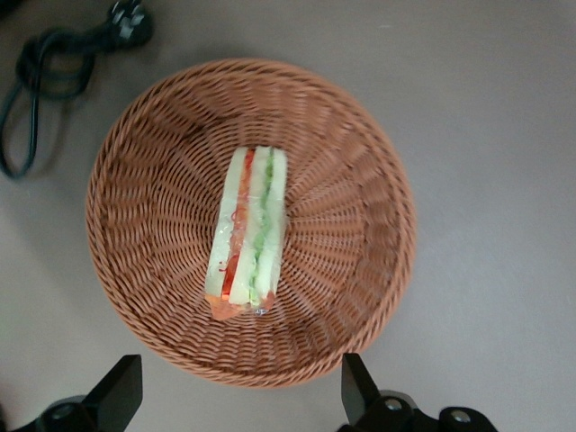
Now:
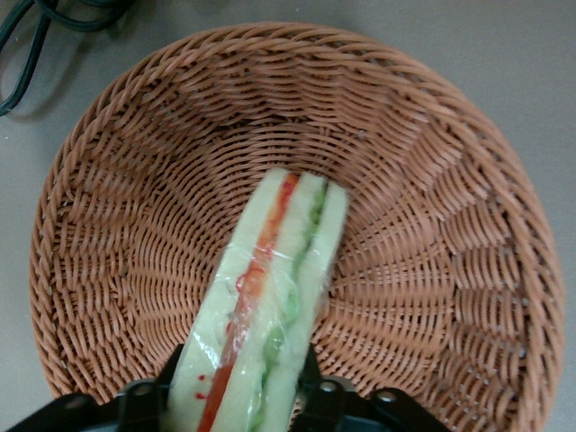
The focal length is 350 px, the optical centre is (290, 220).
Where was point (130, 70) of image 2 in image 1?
[119, 118]
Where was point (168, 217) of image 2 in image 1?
[171, 205]
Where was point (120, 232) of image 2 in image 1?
[141, 226]
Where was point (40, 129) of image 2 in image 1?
[53, 178]
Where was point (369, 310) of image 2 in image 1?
[315, 217]
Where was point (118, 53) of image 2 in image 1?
[94, 107]
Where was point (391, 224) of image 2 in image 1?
[310, 161]
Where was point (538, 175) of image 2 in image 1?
[384, 105]
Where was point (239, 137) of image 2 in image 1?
[200, 138]
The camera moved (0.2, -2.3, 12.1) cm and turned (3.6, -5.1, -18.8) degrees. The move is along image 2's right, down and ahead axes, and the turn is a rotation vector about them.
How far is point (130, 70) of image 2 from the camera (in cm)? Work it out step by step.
In image 1: (119, 118)
Lens distortion: small
Without the rotation = (119, 118) rotated by (-3.6, 5.1, 18.8) degrees = (194, 102)
Parallax in x = 194 - 130 = 64 px
Pixels from centre = 194 - 290 = -96 px
Depth = (focal length * move right - pixels from centre * move ahead) / parallax = (350 * 0.2 - (-96) * 12.1) / 64 = (70 - (-1161.6)) / 64 = 1231.6 / 64 = 19.2 cm
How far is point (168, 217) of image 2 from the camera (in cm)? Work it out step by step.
In image 1: (171, 205)
Lens distortion: small
Without the rotation = (171, 205) rotated by (-3.6, 5.1, 18.8) degrees = (212, 195)
Parallax in x = 212 - 168 = 44 px
Pixels from centre = 212 - 290 = -78 px
Depth = (focal length * move right - pixels from centre * move ahead) / parallax = (350 * 0.2 - (-78) * 12.1) / 44 = (70 - (-943.8)) / 44 = 1013.8 / 44 = 23.0 cm
